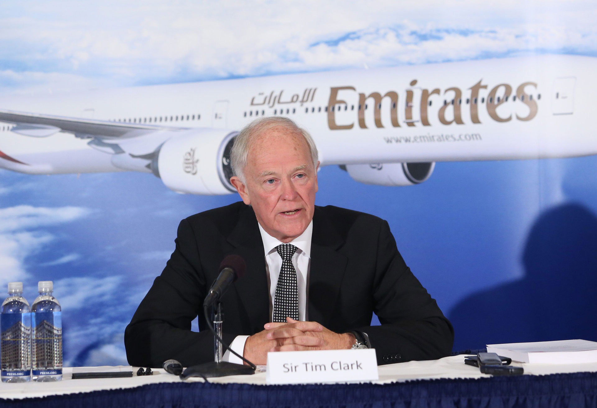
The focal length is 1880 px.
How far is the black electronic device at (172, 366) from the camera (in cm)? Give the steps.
Edges: (162, 367), (183, 367)
True span: about 3.9 cm
Span in the image = 183 - 162 = 21 px
Depth = focal length * true span / span in the image = 1880 * 3.9 / 21 = 349.1 cm
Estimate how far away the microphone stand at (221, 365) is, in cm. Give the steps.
Edges: (218, 303), (218, 377)
True span: about 14.0 cm
Span in the image = 377 - 303 = 74 px
Depth = focal length * true span / span in the image = 1880 * 14.0 / 74 = 355.7 cm
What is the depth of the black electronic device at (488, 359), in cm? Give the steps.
Edges: (477, 361), (501, 359)
True span: about 4.5 cm
Span in the image = sqrt((501 - 477)^2 + (361 - 359)^2) = 24 px
Depth = focal length * true span / span in the image = 1880 * 4.5 / 24 = 352.5 cm
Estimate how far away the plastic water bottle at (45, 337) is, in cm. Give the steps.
Edges: (47, 280), (47, 381)
True span: about 19.7 cm
Span in the image = 381 - 280 = 101 px
Depth = focal length * true span / span in the image = 1880 * 19.7 / 101 = 366.7 cm
